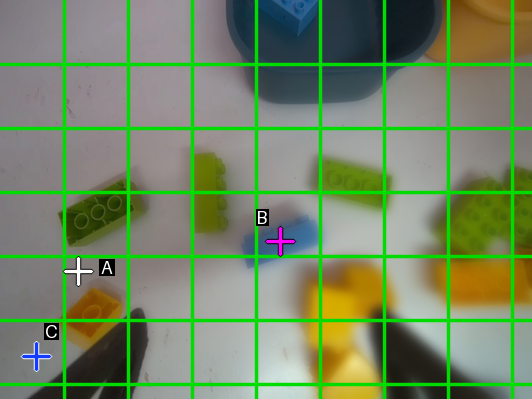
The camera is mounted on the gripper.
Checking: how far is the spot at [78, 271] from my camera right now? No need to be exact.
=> 8 inches
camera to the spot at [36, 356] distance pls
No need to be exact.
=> 8 inches
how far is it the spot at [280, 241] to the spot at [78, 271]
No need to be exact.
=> 8 inches
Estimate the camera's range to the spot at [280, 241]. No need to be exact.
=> 7 inches
